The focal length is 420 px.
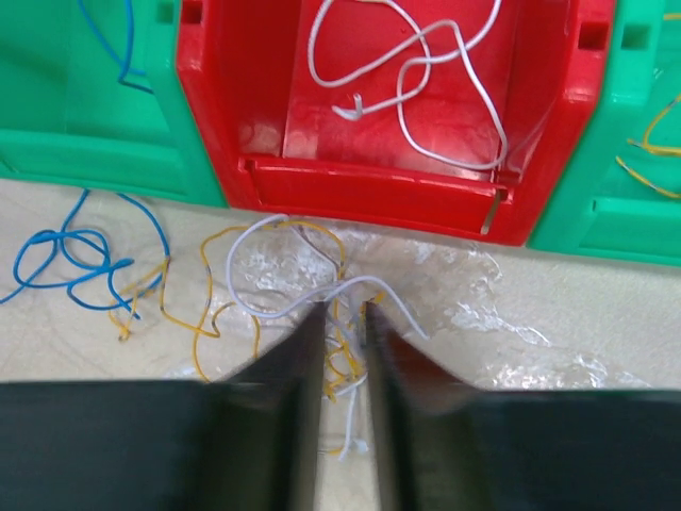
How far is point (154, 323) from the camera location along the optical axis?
21.9 cm

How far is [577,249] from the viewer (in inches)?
5.98

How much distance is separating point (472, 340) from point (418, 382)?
12.4 centimetres

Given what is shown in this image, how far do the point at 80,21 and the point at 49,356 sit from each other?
0.590ft

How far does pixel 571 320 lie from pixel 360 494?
13.1 cm

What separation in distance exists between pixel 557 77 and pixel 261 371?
0.11 meters

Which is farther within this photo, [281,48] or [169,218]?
[169,218]

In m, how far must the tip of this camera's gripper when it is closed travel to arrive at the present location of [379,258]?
0.06

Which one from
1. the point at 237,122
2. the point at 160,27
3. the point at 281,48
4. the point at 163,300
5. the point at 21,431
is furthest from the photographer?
the point at 163,300

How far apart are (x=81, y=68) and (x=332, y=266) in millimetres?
168

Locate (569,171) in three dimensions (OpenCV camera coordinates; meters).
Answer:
(0.067, -0.027, 0.126)

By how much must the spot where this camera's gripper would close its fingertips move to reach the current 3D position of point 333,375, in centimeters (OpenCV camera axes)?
(-0.6, 3.8, 5.6)

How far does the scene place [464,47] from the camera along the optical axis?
17.2 cm

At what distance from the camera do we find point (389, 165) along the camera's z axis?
192 mm

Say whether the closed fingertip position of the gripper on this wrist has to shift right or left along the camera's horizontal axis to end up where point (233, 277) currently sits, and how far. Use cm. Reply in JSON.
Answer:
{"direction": "left", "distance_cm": 5.7}

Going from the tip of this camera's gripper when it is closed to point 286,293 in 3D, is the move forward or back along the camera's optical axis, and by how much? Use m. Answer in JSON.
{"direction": "forward", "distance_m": 0.057}

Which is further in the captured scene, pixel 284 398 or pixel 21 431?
pixel 284 398

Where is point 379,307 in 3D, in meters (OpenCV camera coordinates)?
(0.014, 0.021, 0.199)

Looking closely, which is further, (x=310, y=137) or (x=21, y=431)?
(x=310, y=137)

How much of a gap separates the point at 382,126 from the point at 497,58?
5.7 centimetres

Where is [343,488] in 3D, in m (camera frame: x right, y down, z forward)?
(-0.003, 0.113, 0.207)

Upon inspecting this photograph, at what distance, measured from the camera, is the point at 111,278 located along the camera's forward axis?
0.726ft

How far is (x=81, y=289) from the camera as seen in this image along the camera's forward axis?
0.23 meters

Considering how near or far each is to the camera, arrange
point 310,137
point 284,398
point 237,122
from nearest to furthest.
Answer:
point 284,398
point 237,122
point 310,137

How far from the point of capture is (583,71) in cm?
10.8

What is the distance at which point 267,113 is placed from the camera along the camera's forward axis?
174mm

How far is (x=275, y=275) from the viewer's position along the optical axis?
0.680 ft
